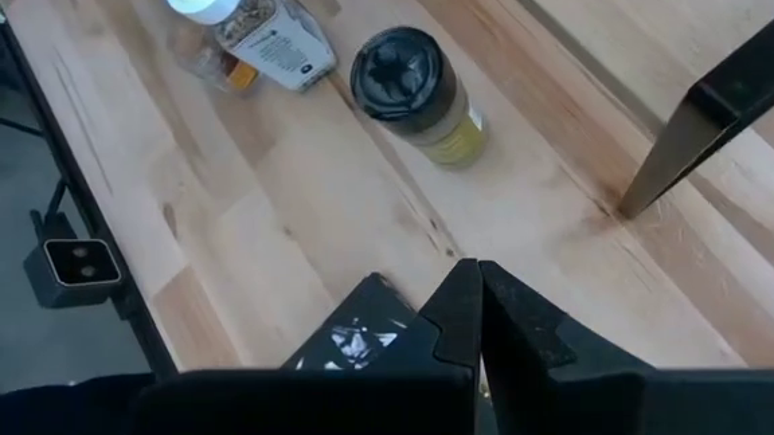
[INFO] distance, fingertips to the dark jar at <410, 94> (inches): 4.0
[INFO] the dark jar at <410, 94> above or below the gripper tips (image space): above
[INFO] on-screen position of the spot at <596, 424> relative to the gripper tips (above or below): below
